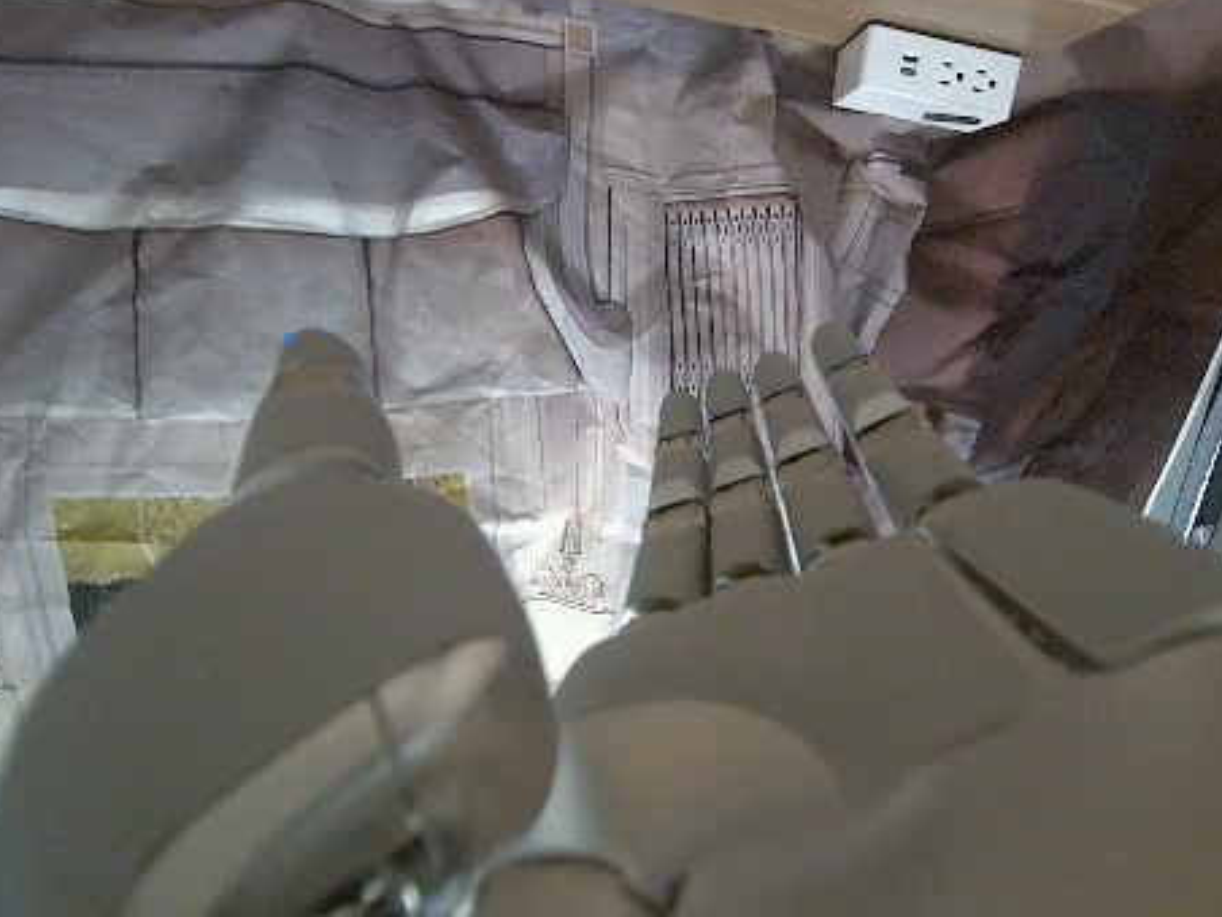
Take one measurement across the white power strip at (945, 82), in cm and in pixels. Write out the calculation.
Physical size: about 15.4 cm
Edge pixels: (835, 61), (1015, 96)
Size in pixels = sqrt((1015 - 835)^2 + (96 - 61)^2) = 183 px
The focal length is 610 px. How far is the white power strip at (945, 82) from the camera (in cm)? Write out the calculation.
Depth = focal length * physical size / size in pixels = 610 * 15.4 / 183 = 51.3 cm
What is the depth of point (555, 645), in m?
0.674
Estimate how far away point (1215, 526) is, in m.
1.418
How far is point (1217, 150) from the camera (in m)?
0.557
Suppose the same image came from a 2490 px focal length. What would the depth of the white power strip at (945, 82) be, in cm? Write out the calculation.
Depth = focal length * physical size / size in pixels = 2490 * 15.4 / 183 = 209.5 cm
